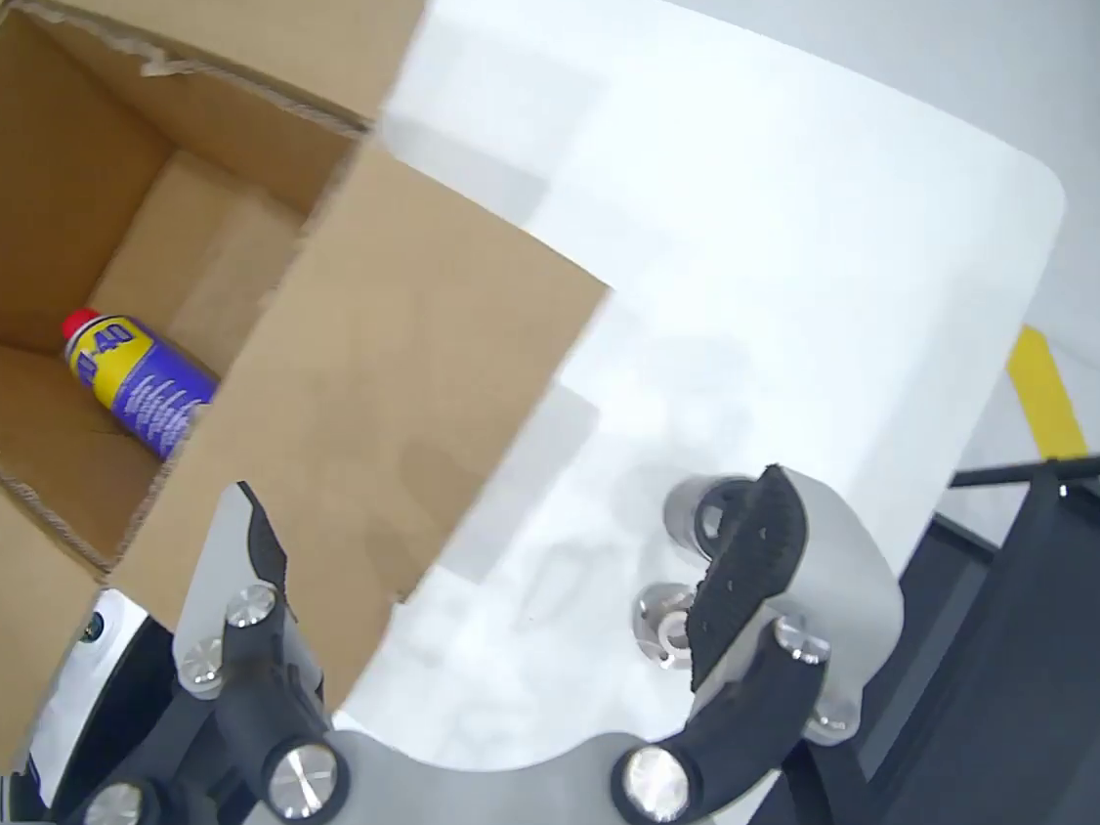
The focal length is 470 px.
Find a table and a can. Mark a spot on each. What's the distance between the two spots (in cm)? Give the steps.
Table: at (771, 255), depth ≈ 31.2 cm
Can: at (138, 379), depth ≈ 31.1 cm
Gap in the image plane ≈ 44.5 cm
Depth gap = 31.2 - 31.1 = 0.1 cm
Straight-line distance = √(gap in the image plane² + depth gap²) = √(44.5² + 0.1²) = 44.5 cm
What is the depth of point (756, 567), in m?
0.085
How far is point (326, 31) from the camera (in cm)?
18.7
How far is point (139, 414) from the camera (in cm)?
30.8
